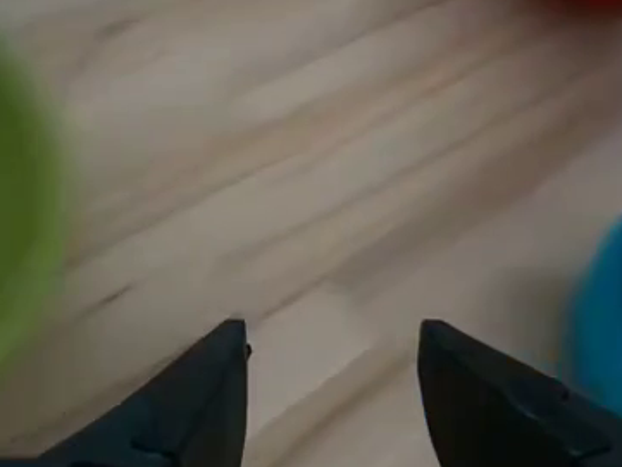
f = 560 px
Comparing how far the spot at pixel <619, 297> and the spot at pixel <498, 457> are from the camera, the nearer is the spot at pixel <498, 457>.
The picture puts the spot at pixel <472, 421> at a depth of 3.2 inches.
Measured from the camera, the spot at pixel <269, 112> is 13.0 inches away.
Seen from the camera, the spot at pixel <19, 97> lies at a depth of 8.0 inches.
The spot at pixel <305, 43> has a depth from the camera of 14.1 inches.
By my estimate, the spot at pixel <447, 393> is 3.6 inches from the camera.
